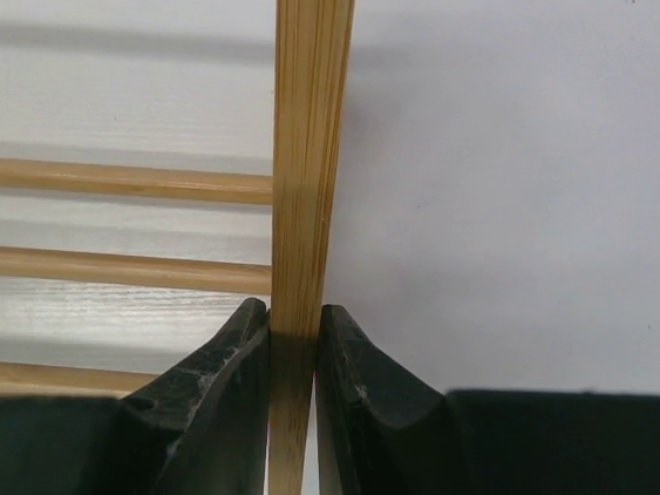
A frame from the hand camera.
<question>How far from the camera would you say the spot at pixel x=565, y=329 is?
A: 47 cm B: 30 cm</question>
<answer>B</answer>
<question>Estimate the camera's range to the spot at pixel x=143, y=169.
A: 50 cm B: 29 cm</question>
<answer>B</answer>
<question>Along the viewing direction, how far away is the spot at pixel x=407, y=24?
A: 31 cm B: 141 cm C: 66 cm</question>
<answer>A</answer>
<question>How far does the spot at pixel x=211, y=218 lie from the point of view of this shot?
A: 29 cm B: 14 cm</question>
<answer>A</answer>
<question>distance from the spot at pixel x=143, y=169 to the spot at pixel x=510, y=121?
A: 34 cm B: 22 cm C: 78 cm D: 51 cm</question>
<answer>B</answer>
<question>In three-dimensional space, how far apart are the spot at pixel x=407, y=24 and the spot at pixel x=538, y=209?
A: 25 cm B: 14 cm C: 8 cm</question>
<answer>B</answer>
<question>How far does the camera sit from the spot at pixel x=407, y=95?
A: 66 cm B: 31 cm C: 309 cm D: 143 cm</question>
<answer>B</answer>
